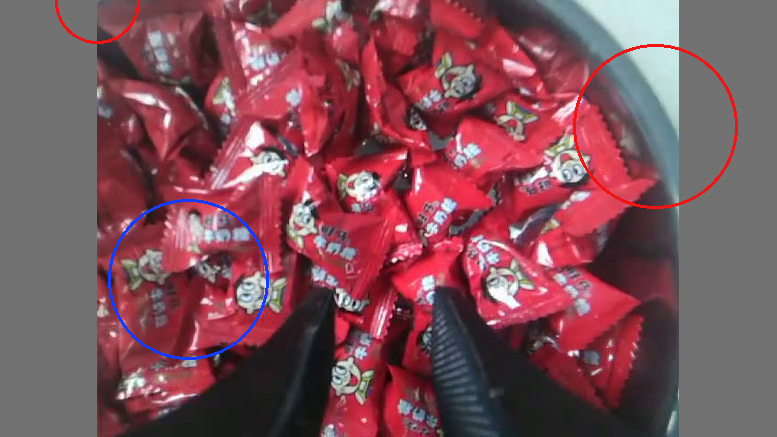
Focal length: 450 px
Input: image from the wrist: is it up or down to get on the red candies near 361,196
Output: Up.
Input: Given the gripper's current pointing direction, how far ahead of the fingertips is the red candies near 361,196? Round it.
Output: 0.04 m.
